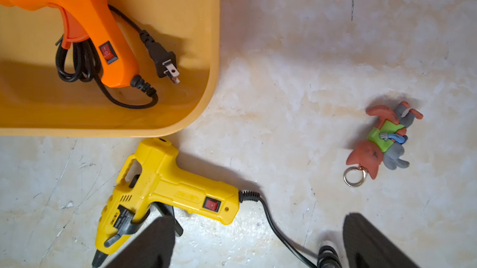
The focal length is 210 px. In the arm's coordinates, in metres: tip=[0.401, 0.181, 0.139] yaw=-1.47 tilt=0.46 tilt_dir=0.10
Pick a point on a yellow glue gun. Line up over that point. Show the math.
Yellow glue gun: at (162, 187)
Where the gripper would land: (256, 162)
Error right in the image ≈ -0.089 m
Error up in the image ≈ -0.017 m
Image right, in the arm's axes = (cos(yaw), sin(yaw)) = (cos(-1.47), sin(-1.47)) = (0.101, -0.995)
Image up, in the arm's axes = (-sin(yaw), cos(yaw)) = (0.995, 0.101)
Move = error right × image right + error up × image up = -0.089 × (0.101, -0.995) + (-0.017) × (0.995, 0.101) = (-0.026, 0.087) m
New position = tip + move = (0.401, 0.181) + (-0.026, 0.087) = (0.375, 0.268) m
Length of the move = √((-0.026)² + 0.087²) = 0.091 m
Lined up to begin with (within 0.02 m)? 0.091 ≥ 0.02, so no
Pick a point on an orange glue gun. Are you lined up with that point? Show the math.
Orange glue gun: at (77, 1)
Where the gripper would land: (256, 162)
Error right in the image ≈ -0.146 m
Error up in the image ≈ 0.133 m
Image right, in the arm's axes = (cos(yaw), sin(yaw)) = (cos(-1.47), sin(-1.47)) = (0.101, -0.995)
Image up, in the arm's axes = (-sin(yaw), cos(yaw)) = (0.995, 0.101)
Move = error right × image right + error up × image up = -0.146 × (0.101, -0.995) + 0.133 × (0.995, 0.101) = (0.118, 0.159) m
New position = tip + move = (0.401, 0.181) + (0.118, 0.159) = (0.519, 0.340) m
Length of the move = √(0.118² + 0.159²) = 0.198 m
Lined up (within 0.02 m)? 0.198 ≥ 0.02, so no
